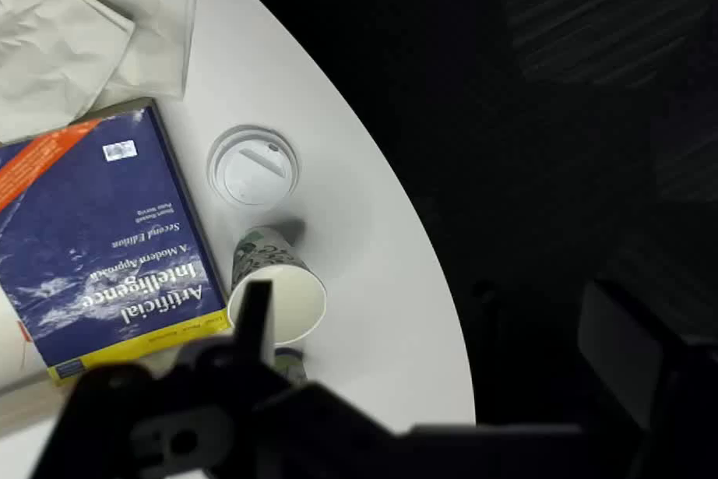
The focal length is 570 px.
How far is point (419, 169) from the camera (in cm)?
155.8
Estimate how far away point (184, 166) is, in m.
0.56
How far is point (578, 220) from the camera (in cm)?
172.2
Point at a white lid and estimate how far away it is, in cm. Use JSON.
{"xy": [253, 161], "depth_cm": 55.8}
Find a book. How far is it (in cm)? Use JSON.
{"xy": [69, 200], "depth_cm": 51.0}
